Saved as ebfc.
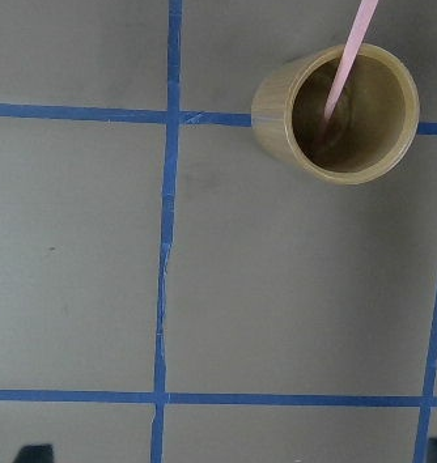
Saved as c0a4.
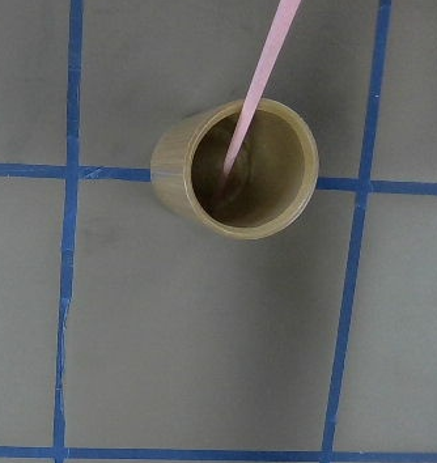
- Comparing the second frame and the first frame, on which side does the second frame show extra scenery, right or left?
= right
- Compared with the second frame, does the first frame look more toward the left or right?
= left
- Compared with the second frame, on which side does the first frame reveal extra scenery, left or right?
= left
